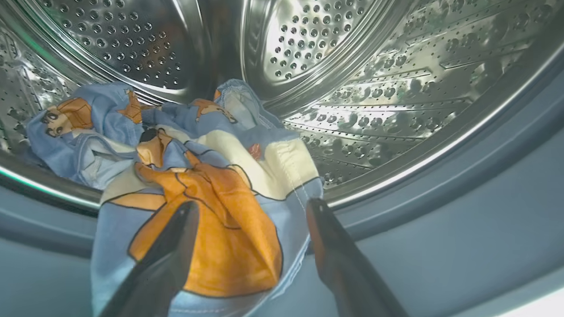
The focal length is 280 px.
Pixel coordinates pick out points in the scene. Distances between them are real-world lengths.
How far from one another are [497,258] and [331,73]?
340 millimetres

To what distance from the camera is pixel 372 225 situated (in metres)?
0.174

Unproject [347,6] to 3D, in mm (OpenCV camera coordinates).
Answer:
(87, -206, 382)

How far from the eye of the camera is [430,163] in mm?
185

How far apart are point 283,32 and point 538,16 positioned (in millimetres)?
265

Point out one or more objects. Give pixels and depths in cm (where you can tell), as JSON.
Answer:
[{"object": "grey seal", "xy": [465, 215], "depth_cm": 15.6}, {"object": "steel drum", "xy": [323, 27], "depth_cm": 39.6}, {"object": "clothes", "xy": [203, 186]}]

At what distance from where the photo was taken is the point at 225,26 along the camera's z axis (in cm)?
35.4

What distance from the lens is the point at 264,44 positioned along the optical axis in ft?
1.276

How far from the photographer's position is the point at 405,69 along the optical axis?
35.2cm

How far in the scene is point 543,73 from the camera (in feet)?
0.501

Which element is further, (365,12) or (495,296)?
(365,12)

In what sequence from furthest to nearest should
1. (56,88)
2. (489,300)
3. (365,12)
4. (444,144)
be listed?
(365,12) > (56,88) > (444,144) > (489,300)

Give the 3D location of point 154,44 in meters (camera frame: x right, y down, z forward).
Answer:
(-0.170, -0.153, 0.359)

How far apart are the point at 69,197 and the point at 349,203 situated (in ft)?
0.533

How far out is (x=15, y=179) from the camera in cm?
11.5

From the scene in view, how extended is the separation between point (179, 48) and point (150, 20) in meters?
0.047

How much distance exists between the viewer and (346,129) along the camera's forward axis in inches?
14.59

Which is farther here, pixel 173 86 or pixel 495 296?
pixel 173 86
